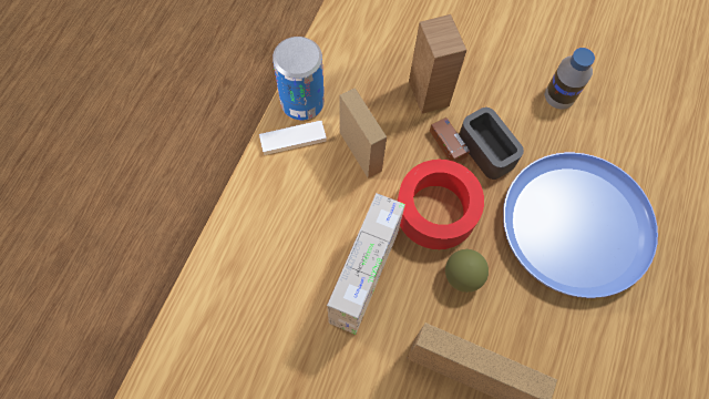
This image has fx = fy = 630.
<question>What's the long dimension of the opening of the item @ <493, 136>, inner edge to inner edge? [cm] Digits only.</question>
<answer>7.5</answer>
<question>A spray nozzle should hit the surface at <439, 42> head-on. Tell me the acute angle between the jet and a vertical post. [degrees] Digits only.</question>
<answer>0</answer>
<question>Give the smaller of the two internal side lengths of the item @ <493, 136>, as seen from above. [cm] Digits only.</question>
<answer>3.5</answer>
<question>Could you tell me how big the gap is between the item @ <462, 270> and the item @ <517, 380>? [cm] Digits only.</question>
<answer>7.7</answer>
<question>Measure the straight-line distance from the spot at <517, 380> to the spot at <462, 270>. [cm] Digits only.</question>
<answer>15.9</answer>
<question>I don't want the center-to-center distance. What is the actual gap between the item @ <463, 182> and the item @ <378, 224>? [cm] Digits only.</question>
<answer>0.7</answer>
